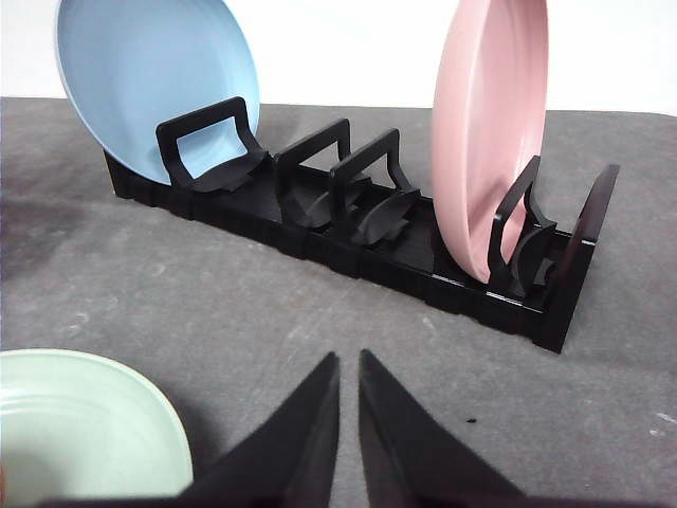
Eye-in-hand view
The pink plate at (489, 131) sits 35.9 centimeters from the camera.
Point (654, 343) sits 29.8 centimeters from the camera.
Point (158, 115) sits 43.5 centimeters from the camera.
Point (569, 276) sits 26.3 centimeters from the camera.
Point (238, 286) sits 34.0 centimeters from the camera.
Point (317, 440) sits 7.9 centimeters from the camera.
